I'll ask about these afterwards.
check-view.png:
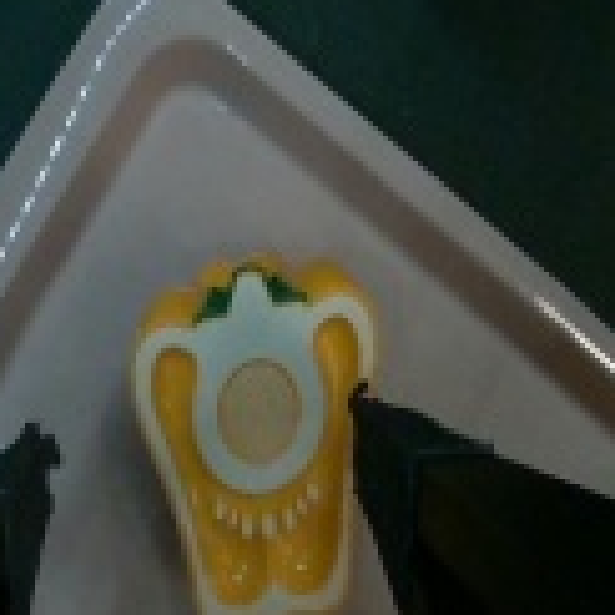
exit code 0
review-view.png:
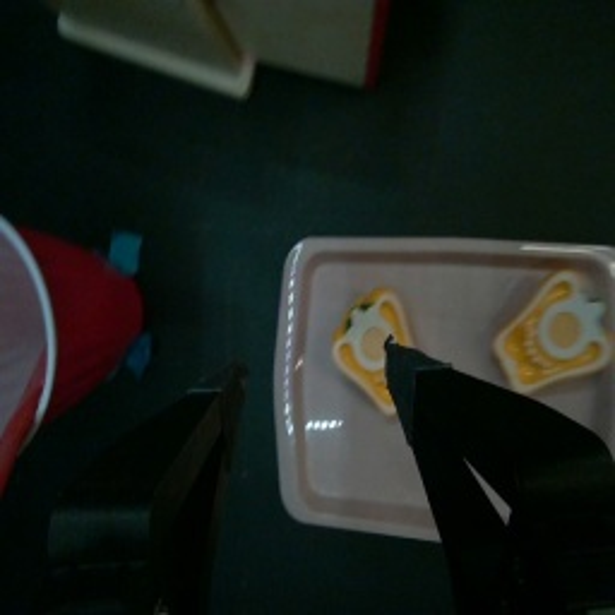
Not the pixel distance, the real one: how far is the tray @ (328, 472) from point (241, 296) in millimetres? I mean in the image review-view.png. 112 mm.
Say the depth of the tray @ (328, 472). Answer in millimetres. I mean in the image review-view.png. 268 mm.
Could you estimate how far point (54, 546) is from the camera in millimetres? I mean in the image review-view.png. 69 mm.
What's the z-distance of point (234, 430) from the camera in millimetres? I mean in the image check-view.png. 156 mm.
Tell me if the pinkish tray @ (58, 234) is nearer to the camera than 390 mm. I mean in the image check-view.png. Yes.
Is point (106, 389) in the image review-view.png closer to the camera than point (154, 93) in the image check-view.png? No.
